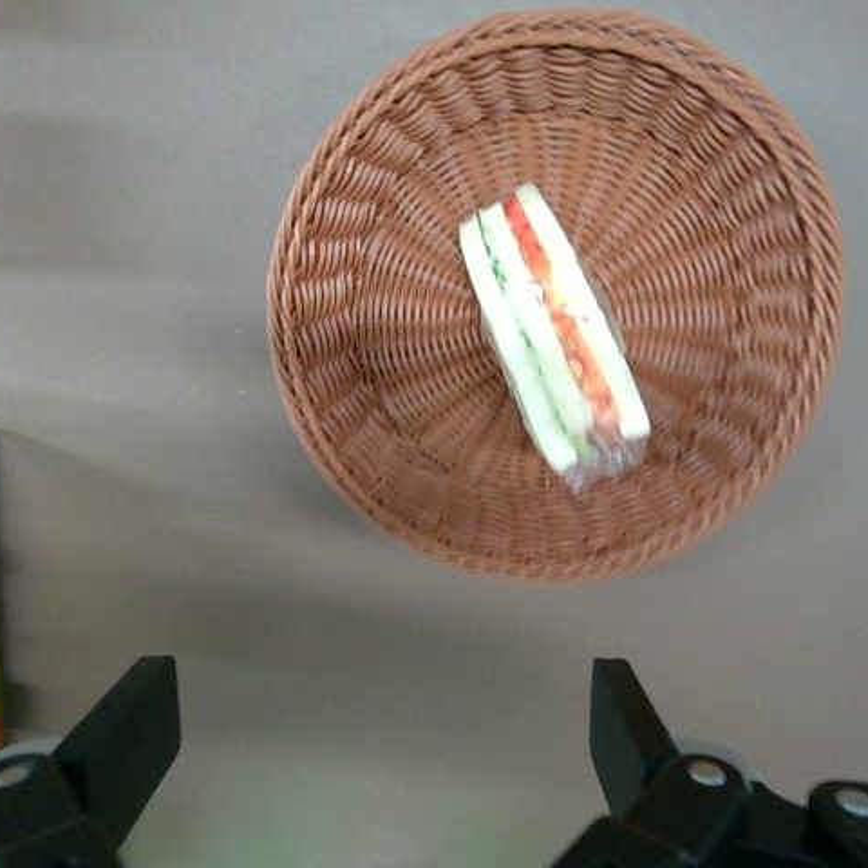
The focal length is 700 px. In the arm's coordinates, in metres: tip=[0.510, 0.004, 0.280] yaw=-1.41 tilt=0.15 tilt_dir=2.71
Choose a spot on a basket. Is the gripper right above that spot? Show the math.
Basket: at (684, 188)
Spot straight below the gripper: (456, 402)
Offset right in the picture ≈ 0.122 m
Offset up in the picture ≈ 0.119 m
Picture right, in the arm's axes = (cos(yaw), sin(yaw)) = (cos(-1.41), sin(-1.41)) = (0.160, -0.987)
Picture up, in the arm's axes = (-sin(yaw), cos(yaw)) = (0.987, 0.160)
Move = offset right × picture right + offset up × picture up = 0.122 × (0.160, -0.987) + 0.119 × (0.987, 0.160) = (0.137, -0.101) m
New position = tip + move = (0.510, 0.004) + (0.137, -0.101) = (0.647, -0.097) m
Length of the move = √(0.137² + (-0.101)²) = 0.170 m
Lined up (within 0.02 m)? 0.170 ≥ 0.02, so no
